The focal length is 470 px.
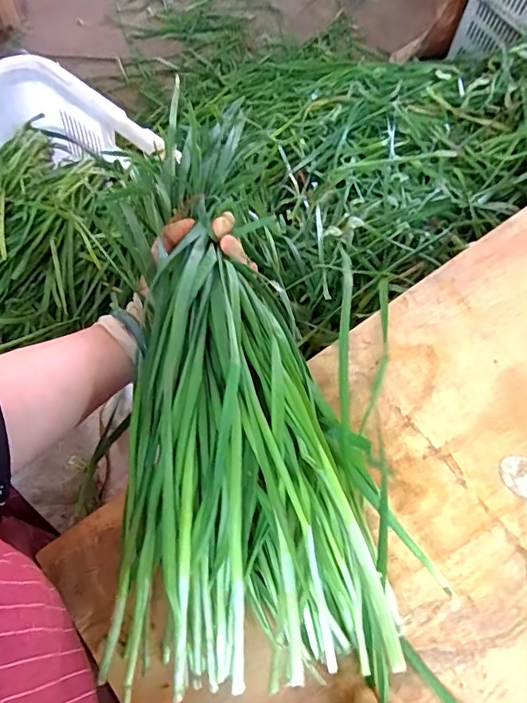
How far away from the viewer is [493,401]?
42.4 centimetres

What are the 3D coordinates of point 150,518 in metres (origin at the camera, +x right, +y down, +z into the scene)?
(-0.071, 0.105, 0.278)

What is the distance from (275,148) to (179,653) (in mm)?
849

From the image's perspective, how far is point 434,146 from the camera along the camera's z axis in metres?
0.85

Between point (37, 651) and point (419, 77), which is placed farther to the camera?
point (419, 77)

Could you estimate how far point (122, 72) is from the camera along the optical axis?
1.32 m

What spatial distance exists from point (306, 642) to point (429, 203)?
0.61 meters

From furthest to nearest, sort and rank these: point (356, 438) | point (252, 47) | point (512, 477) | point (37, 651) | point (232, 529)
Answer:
point (252, 47), point (512, 477), point (356, 438), point (232, 529), point (37, 651)

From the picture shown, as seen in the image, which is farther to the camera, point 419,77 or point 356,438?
point 419,77

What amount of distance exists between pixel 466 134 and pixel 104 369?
2.545ft

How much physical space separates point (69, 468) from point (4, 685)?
267mm

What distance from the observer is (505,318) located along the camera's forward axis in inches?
18.22

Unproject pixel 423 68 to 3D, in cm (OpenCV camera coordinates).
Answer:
(27.9, -49.6, 95.4)

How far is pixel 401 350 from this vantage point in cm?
43.7

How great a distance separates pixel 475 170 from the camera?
31.98 inches

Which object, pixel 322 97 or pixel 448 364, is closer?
pixel 448 364

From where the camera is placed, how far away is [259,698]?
306mm

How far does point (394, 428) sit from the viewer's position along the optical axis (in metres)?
0.41

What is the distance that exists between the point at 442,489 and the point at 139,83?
4.229 feet

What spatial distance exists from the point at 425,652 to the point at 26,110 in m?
0.90

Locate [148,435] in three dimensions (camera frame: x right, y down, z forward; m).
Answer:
(-0.080, 0.060, 0.315)

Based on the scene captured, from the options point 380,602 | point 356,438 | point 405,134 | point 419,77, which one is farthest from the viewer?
point 419,77

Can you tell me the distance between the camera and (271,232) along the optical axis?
751 millimetres
